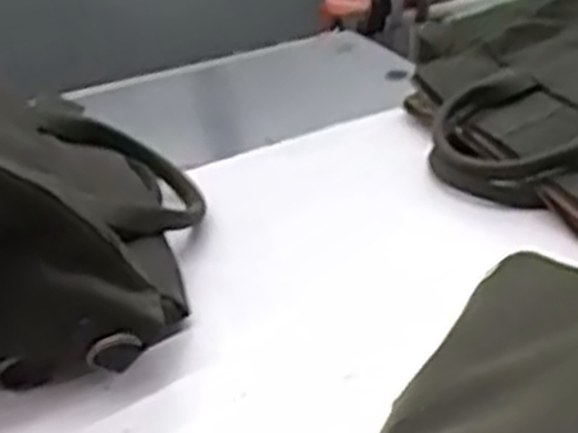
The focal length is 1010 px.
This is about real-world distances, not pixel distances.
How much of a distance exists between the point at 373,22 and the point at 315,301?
0.79 m

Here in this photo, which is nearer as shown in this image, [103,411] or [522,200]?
[103,411]

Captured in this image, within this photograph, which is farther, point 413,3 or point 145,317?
point 413,3

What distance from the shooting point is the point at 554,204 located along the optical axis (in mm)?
663

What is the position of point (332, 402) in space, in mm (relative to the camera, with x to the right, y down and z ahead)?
(23, 96, 522)

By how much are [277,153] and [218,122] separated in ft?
0.63

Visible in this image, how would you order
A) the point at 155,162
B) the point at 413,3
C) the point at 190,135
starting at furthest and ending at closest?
the point at 413,3, the point at 190,135, the point at 155,162

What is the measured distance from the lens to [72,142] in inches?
25.40

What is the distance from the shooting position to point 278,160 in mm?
752

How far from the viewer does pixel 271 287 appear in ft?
1.94

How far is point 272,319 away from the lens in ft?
1.85

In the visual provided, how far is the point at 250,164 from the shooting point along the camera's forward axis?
0.74 m

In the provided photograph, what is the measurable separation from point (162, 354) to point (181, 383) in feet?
0.08

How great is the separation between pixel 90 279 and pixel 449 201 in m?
0.29

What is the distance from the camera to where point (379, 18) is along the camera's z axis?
132.4cm

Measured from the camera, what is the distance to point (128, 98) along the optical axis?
885 mm

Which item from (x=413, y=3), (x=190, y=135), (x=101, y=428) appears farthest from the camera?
(x=413, y=3)

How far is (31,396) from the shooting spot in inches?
20.41

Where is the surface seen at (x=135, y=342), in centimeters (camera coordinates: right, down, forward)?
(-7.6, 6.2, 50.9)

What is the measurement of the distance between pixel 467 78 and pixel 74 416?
0.42 meters

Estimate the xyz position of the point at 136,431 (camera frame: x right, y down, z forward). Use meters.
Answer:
(-0.074, 0.104, 0.502)

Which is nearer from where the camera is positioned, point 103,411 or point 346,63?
point 103,411

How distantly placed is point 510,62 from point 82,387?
0.45 m
